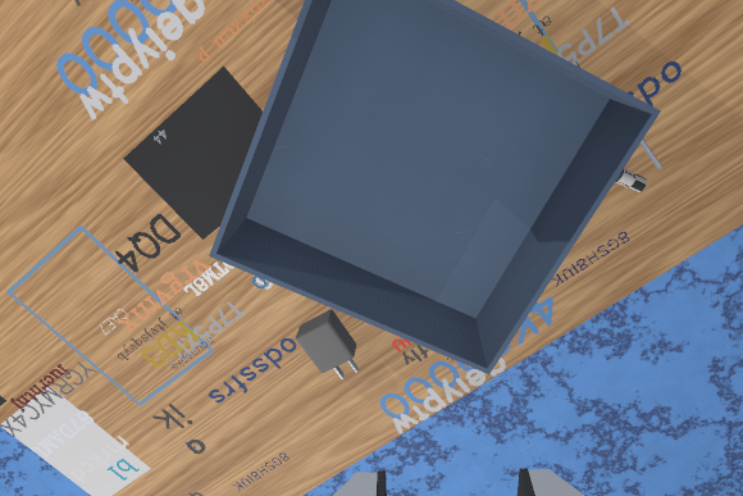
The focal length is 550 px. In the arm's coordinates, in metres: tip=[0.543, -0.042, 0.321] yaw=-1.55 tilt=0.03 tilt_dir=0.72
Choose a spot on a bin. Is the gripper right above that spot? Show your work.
Bin: at (422, 162)
Going straight down, the gripper lands at: (422, 172)
Offset right in the picture ≈ 0.000 m
Offset up in the picture ≈ 0.008 m
Picture right, in the arm's axes = (cos(yaw), sin(yaw)) = (cos(-1.55), sin(-1.55)) = (0.021, -1.000)
Picture up, in the arm's axes = (-sin(yaw), cos(yaw)) = (1.000, 0.021)
Move = offset right * picture right + offset up * picture up = 0.000 * (0.021, -1.000) + 0.008 * (1.000, 0.021) = (0.008, 0.000) m
New position = tip + move = (0.543, -0.042) + (0.008, 0.000) = (0.551, -0.042) m
Length of the move = sqrt(0.008^2 + 0.000^2) = 0.008 m
Lined up (within 0.02 m)? 0.008 < 0.02, so yes
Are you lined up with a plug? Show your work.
Plug: at (327, 342)
Going straight down, the gripper lands at: (422, 172)
Offset right in the picture ≈ -0.070 m
Offset up in the picture ≈ -0.120 m
Picture right, in the arm's axes = (cos(yaw), sin(yaw)) = (cos(-1.55), sin(-1.55)) = (0.021, -1.000)
Picture up, in the arm's axes = (-sin(yaw), cos(yaw)) = (1.000, 0.021)
Move = offset right * picture right + offset up * picture up = -0.070 * (0.021, -1.000) + (-0.120) * (1.000, 0.021) = (-0.121, 0.067) m
New position = tip + move = (0.543, -0.042) + (-0.121, 0.067) = (0.422, 0.025) m
Length of the move = sqrt((-0.121)^2 + 0.067^2) = 0.138 m
Lined up (within 0.02 m)? 0.138 >= 0.02, so no
